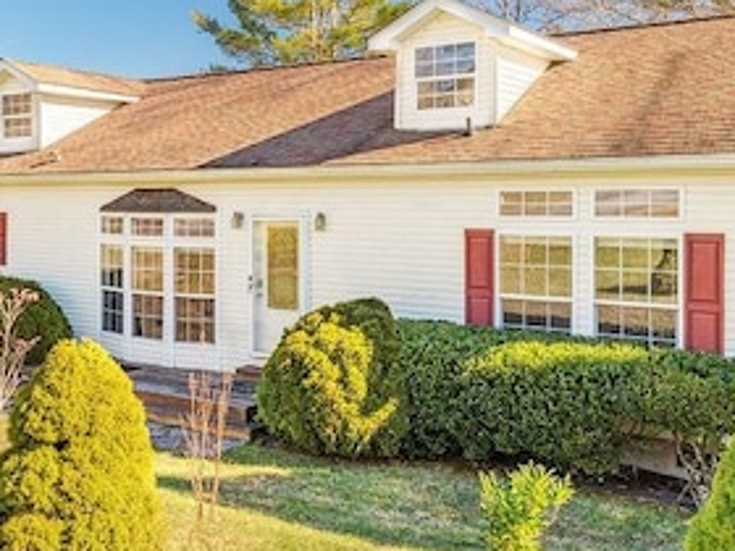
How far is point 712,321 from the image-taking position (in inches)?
413

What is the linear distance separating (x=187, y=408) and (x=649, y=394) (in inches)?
235

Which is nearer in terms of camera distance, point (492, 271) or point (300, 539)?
point (300, 539)

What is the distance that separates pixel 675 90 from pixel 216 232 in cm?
655

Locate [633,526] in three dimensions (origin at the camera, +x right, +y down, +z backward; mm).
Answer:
(2283, 2169, -8334)

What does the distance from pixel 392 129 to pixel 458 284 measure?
8.91 feet

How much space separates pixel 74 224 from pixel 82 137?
97.3 inches

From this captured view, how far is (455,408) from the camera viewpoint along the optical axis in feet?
34.4

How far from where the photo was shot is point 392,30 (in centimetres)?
1308

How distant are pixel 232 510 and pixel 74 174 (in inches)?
359

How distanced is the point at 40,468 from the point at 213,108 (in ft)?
42.6

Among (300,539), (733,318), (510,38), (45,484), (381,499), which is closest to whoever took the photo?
(45,484)

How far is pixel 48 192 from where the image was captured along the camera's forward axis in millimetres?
15870

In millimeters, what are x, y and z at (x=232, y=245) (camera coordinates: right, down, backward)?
(-2012, -443, -13896)

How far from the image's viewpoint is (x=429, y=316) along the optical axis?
12.3 meters

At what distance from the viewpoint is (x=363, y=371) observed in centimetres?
1052

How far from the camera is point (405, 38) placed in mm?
13260

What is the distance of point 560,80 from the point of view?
13604 mm

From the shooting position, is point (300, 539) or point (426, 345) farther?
point (426, 345)

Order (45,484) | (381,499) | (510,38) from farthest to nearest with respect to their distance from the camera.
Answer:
(510,38) → (381,499) → (45,484)

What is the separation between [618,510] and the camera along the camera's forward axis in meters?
8.88

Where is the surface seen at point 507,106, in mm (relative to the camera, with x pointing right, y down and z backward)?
(1855, -2264, -12977)

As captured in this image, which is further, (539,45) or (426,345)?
(539,45)
